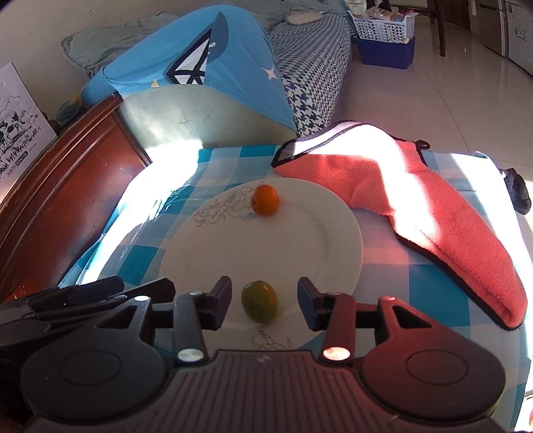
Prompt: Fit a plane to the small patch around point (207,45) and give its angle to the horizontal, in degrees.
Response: 83

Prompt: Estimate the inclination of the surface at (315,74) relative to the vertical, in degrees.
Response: 15

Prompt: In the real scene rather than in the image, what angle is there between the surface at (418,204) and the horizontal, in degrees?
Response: 47

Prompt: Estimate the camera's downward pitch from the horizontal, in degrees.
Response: 45

